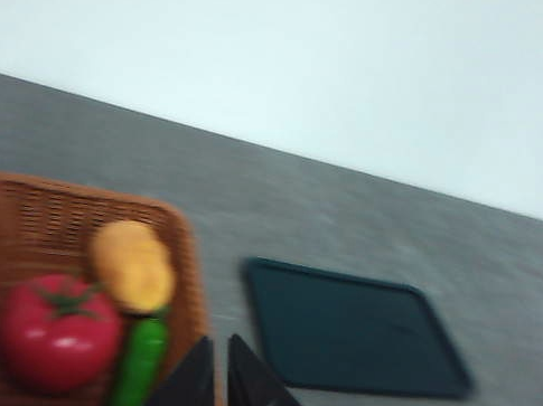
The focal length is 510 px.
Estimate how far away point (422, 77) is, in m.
0.779
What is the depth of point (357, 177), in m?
0.877
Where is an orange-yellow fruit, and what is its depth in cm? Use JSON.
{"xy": [132, 265], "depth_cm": 42.2}
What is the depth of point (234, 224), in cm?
63.5
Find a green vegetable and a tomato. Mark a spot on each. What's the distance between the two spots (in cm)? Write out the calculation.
Green vegetable: pixel (137, 370), depth ≈ 38.4 cm
Tomato: pixel (58, 332), depth ≈ 33.9 cm
Offset across the image ≈ 5.9 cm
Depth offset = 38.4 - 33.9 = 4.5 cm
Distance = sqrt(offset across the image^2 + depth offset^2) = sqrt(5.9^2 + 4.5^2) = 7.4 cm
